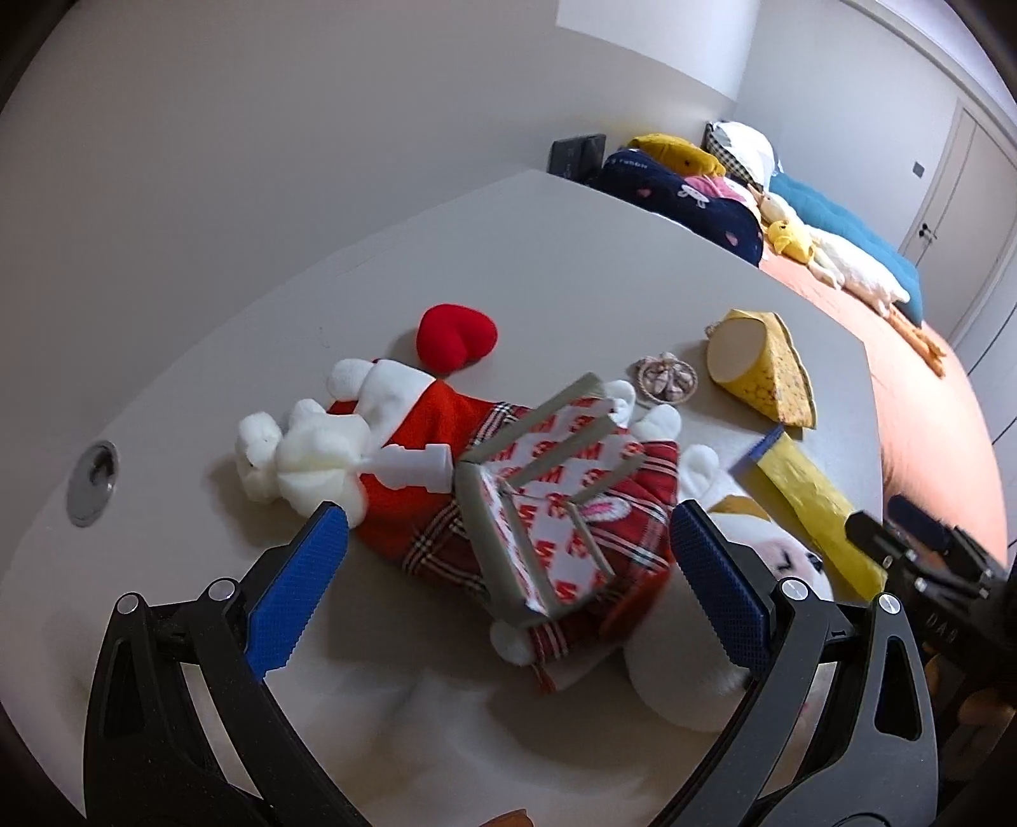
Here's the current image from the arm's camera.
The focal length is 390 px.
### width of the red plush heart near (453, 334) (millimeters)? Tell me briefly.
About 46 millimetres across.

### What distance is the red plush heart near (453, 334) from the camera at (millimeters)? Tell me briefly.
Depth: 215 millimetres.

